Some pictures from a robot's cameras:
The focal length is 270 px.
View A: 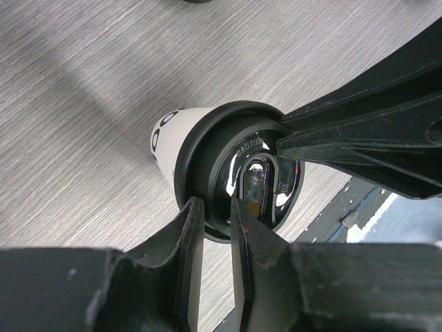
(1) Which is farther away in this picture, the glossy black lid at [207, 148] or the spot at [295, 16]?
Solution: The farther one is the spot at [295, 16].
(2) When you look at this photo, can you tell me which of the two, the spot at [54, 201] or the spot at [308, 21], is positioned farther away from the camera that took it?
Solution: The spot at [308, 21], it's more distant.
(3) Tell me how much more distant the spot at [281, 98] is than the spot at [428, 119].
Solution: About 20.4 centimeters.
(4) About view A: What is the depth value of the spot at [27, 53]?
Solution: About 18.3 centimeters.
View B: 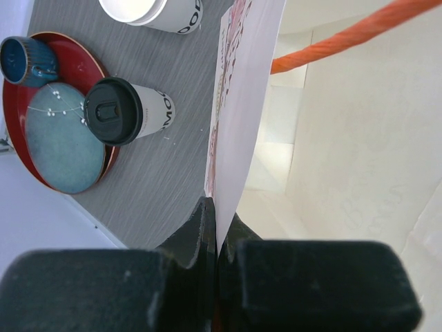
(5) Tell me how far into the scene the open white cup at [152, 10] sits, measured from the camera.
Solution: Around 28.9 centimeters.
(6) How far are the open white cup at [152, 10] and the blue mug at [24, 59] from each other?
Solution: That's roughly 34.1 centimeters.
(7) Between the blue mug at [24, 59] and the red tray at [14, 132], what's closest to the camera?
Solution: The blue mug is the nearer one.
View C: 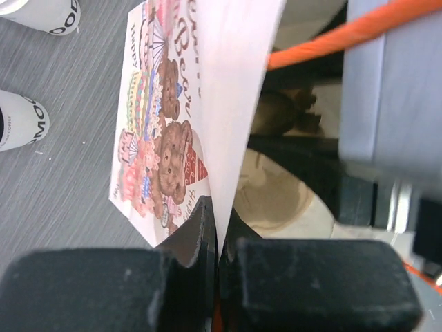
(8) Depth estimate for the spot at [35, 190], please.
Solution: The depth is 39.4 centimeters.
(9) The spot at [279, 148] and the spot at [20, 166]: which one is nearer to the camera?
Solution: Looks like the spot at [279, 148].
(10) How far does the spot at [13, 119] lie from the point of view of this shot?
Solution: 29.5 centimeters from the camera.
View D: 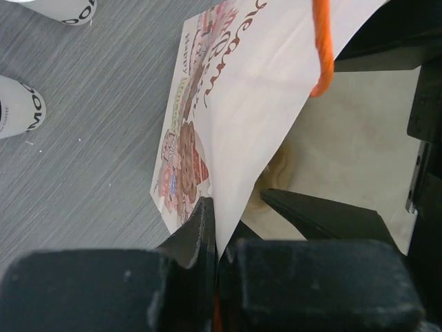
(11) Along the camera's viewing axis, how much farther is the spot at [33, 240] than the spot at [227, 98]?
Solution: That's about 26.6 centimeters.
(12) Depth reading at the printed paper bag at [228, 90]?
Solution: About 12.3 centimeters.
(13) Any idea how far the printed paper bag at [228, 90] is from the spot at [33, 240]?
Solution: 40.7 centimeters
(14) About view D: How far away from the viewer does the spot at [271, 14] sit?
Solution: 11.2 centimeters or so.
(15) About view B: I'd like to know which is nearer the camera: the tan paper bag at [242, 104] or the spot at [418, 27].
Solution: The tan paper bag at [242, 104] is closest.
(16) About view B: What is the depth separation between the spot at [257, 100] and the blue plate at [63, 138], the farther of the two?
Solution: My estimate is 44.2 centimeters.
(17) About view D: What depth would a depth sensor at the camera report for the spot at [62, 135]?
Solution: Estimated at 36.5 centimeters.
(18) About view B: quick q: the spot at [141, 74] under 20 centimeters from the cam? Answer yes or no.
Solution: No.
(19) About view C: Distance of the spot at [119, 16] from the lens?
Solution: Close to 35.8 centimeters.
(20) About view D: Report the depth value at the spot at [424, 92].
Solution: It's 13.0 centimeters away.
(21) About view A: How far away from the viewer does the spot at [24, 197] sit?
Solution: The spot at [24, 197] sits about 20.5 centimeters away.
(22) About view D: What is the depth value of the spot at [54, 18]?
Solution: Looks like 30.7 centimeters.
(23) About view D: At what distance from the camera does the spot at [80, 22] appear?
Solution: It's 33.1 centimeters away.
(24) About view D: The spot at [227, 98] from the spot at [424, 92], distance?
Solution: Roughly 9.6 centimeters.
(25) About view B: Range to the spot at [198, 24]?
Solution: I'd say 39.3 centimeters.
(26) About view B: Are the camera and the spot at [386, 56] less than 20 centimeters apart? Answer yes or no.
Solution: No.
